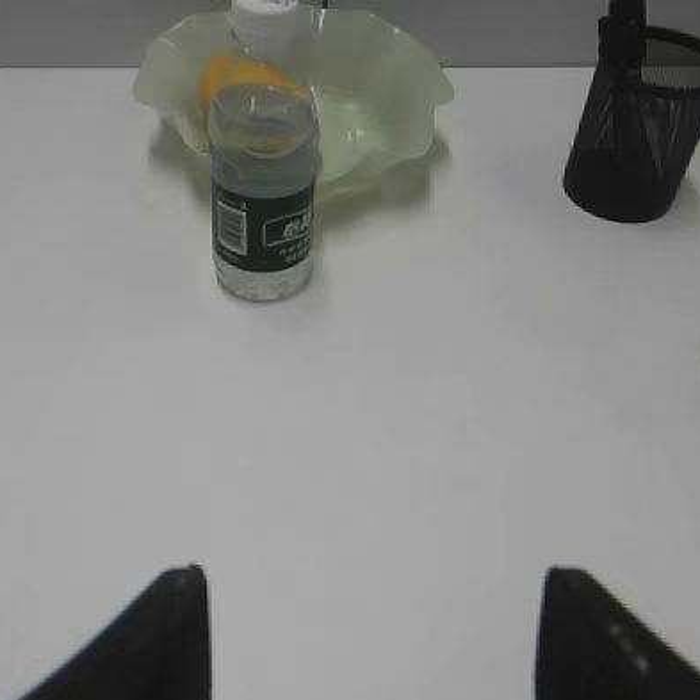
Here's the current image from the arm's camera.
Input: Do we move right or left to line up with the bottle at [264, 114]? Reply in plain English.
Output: Aligning the TCP with the bottle at [264, 114] requires a shift to the left.
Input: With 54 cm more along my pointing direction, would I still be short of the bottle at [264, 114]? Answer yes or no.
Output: no
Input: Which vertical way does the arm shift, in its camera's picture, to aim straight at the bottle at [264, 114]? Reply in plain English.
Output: Per the wrist feed, pointing the jaws at the bottle at [264, 114] needs a move up.
